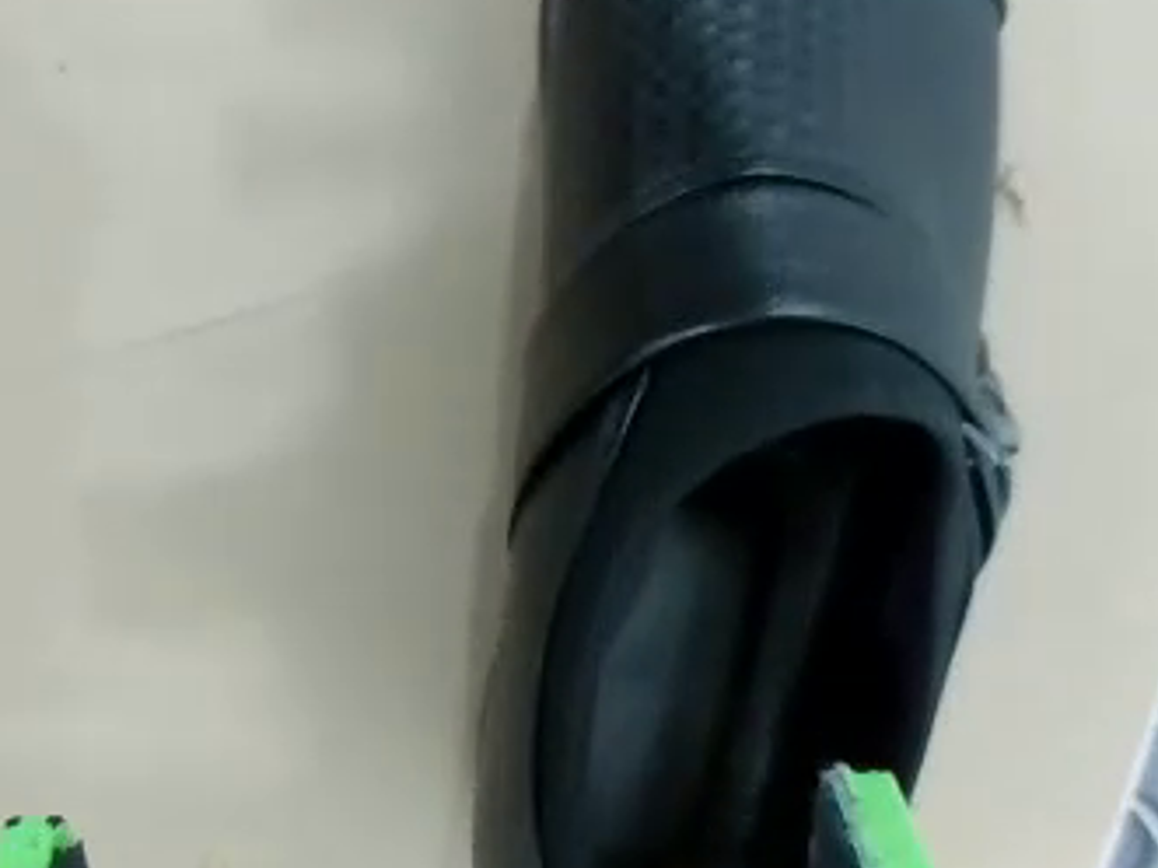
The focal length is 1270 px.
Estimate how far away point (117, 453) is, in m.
0.245
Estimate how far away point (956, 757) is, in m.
0.278
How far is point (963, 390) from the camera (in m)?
0.161
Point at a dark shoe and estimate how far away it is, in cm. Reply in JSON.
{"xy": [767, 439], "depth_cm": 14.9}
